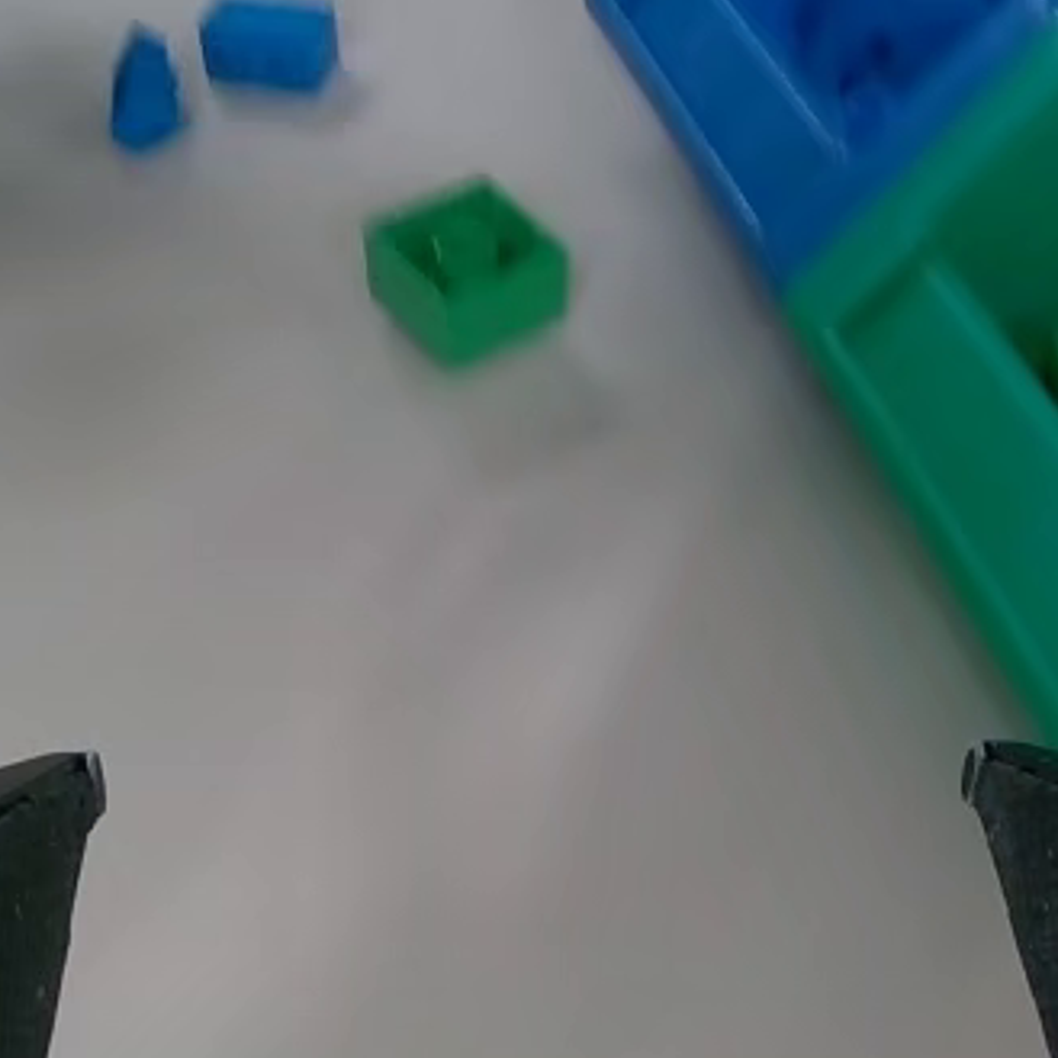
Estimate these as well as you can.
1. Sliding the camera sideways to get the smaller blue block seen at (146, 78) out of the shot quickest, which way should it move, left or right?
Right.
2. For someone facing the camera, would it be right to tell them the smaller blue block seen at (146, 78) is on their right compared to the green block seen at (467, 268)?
Yes.
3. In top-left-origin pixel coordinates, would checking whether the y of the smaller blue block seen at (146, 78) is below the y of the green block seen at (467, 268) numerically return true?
Yes.
